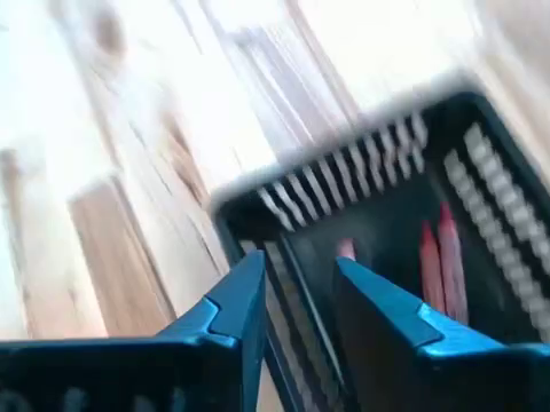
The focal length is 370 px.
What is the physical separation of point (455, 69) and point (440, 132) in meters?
0.063

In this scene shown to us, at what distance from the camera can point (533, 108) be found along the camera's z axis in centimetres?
18.1

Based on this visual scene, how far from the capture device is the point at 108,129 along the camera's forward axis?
9.50 inches

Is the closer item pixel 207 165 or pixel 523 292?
pixel 523 292

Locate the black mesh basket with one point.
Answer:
(438,229)

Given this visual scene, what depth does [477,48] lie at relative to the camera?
19.3 cm

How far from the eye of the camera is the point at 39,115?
259 mm

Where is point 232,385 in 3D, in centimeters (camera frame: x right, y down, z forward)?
(-0.6, 2.7, 5.5)

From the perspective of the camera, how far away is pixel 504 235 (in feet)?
0.493

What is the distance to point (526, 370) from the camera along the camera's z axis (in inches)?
1.51

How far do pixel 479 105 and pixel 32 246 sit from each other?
0.260 meters

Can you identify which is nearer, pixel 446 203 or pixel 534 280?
pixel 534 280

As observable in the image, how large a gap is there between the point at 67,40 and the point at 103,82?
53 mm

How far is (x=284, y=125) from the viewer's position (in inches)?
8.33

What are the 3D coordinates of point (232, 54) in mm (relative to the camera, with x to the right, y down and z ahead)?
(-27, -94, 230)

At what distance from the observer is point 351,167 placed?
159mm

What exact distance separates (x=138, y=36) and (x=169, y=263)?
0.516 ft

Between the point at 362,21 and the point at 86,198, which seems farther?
the point at 86,198
